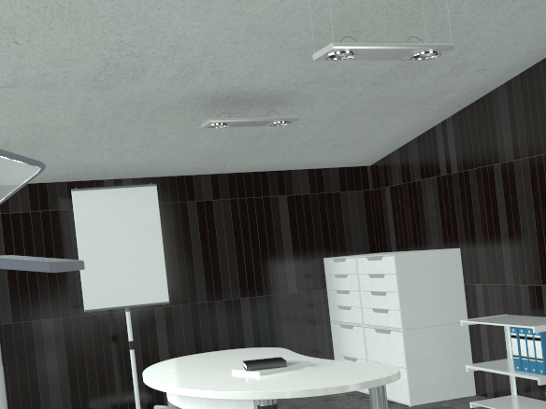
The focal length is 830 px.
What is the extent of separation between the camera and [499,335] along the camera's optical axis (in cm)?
613

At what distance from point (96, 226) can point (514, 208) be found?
313 cm

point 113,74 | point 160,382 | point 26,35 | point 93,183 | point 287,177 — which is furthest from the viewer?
point 287,177

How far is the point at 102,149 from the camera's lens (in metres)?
6.05

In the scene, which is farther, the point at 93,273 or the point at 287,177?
the point at 287,177

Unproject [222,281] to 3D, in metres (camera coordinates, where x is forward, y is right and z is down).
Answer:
(7.16, -0.43, 0.67)

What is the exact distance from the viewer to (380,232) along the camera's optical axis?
303 inches

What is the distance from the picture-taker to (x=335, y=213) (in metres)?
7.61

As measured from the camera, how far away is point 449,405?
20.3 ft

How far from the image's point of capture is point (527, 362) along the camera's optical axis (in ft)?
17.5

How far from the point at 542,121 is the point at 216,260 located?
2970 mm

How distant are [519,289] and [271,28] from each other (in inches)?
108

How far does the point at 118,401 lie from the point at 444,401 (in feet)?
8.67

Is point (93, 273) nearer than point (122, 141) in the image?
No

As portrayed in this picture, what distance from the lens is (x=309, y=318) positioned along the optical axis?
743 centimetres

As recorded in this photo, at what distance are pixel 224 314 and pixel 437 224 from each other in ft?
6.42

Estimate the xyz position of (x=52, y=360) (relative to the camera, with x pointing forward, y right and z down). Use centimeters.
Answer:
(660, -177, 126)

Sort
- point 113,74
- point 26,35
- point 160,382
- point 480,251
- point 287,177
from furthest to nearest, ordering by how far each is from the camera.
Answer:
1. point 287,177
2. point 480,251
3. point 113,74
4. point 26,35
5. point 160,382

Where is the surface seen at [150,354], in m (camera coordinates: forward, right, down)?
(6.89, -1.02, 1.26)

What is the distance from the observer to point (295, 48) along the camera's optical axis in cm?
470

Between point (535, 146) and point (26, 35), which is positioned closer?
point (26, 35)

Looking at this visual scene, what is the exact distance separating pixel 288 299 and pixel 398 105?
217 centimetres

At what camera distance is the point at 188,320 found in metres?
7.03
